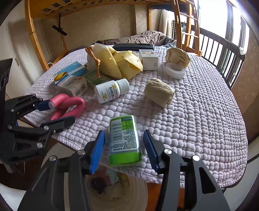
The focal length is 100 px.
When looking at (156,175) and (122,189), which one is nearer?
(156,175)

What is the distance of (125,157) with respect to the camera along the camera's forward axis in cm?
9.1

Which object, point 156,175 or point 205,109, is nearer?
point 156,175

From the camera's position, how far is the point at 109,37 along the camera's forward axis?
1.935m

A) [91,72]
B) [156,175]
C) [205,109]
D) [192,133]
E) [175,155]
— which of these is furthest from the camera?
[91,72]

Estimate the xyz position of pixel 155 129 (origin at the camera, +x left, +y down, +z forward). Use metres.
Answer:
(-0.041, 0.027, 0.128)

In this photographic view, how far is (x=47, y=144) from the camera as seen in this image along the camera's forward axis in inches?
3.53

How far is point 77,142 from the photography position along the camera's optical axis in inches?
4.92

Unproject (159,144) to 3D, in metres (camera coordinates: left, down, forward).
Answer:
(-0.033, 0.033, 0.086)

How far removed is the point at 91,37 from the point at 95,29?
0.208 m

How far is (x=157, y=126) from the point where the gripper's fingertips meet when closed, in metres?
0.045

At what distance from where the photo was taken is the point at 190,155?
0.097 m

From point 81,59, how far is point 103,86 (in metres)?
0.273

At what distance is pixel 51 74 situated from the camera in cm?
28.8

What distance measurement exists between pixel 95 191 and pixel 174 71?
498 millimetres

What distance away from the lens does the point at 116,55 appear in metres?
0.174

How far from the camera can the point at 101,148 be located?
0.098 metres

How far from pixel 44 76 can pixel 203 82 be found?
21.07 inches

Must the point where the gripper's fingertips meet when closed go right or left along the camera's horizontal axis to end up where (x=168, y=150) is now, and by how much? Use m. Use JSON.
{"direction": "right", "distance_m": 0.036}

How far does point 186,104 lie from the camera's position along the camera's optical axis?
0.148 m

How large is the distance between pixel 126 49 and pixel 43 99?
317 mm

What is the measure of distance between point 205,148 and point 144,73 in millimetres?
191

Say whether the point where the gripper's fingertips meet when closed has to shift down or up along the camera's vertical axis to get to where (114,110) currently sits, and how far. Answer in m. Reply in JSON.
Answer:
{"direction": "up", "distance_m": 0.035}

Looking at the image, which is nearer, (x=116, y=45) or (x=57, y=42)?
(x=116, y=45)

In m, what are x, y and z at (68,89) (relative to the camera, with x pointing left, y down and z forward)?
(0.102, -0.036, 0.157)

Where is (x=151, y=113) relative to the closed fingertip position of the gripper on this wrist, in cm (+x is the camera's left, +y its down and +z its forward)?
(-4.0, -3.0, 1.5)

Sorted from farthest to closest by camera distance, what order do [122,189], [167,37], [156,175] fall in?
[167,37] → [122,189] → [156,175]
